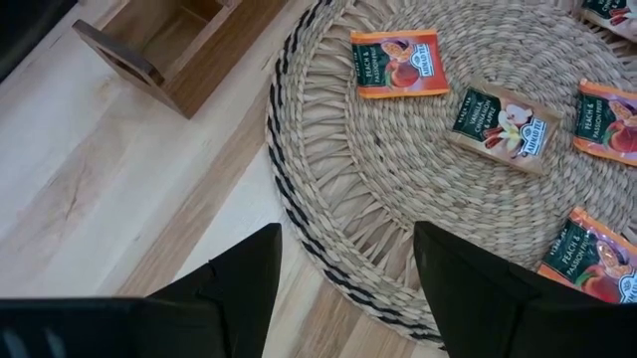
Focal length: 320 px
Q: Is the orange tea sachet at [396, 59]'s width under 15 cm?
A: yes
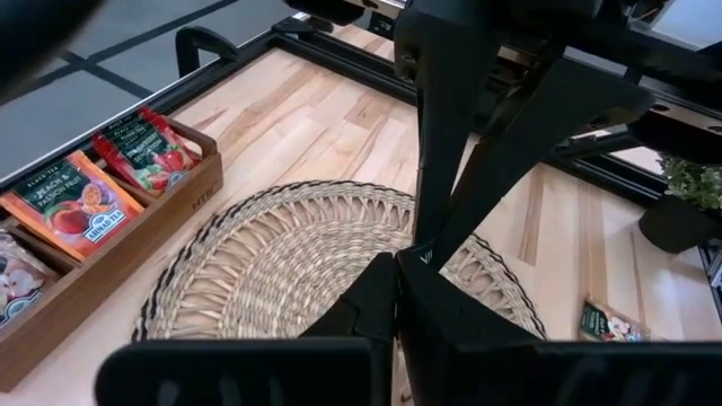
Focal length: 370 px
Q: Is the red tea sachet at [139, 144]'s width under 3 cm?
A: no
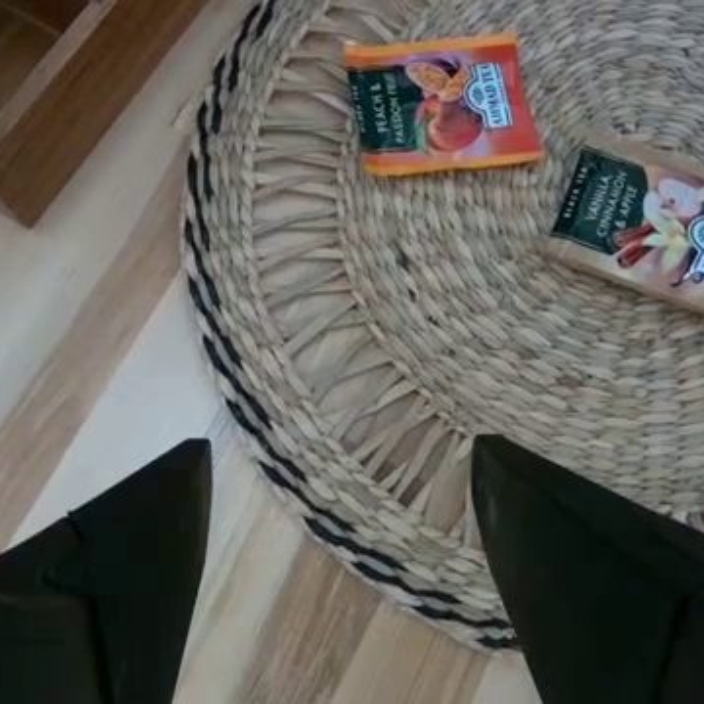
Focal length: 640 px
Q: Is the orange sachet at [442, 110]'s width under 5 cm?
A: no
